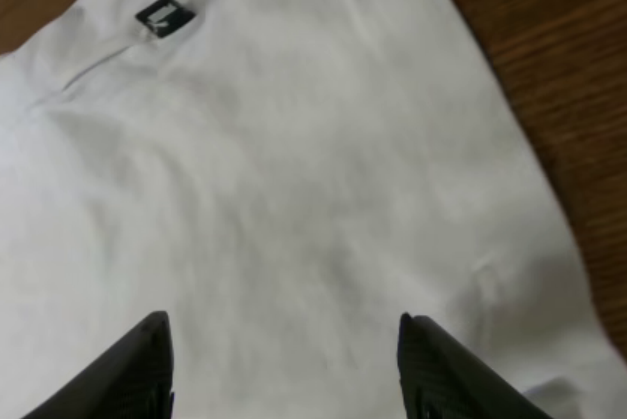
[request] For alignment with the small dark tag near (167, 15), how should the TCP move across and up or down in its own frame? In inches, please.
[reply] Left by 1.9 inches and up by 1.7 inches.
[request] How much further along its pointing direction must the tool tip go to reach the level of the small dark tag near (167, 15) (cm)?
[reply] 11.2 centimetres.
